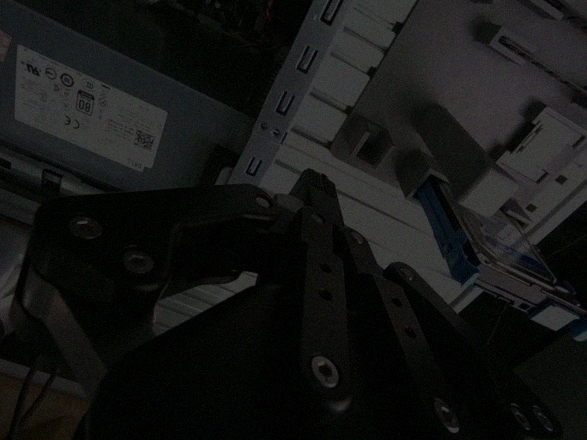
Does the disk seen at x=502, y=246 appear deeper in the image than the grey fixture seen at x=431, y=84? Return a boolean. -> False
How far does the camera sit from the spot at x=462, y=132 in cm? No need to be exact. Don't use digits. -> Twenty-seven centimetres.
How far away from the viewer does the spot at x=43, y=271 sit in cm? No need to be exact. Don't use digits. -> Seven centimetres.
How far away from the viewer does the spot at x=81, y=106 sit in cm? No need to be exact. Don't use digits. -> Nineteen centimetres.
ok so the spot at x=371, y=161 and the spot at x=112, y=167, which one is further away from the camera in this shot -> The spot at x=371, y=161.
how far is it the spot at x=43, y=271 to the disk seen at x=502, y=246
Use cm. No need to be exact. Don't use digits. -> Thirty centimetres.
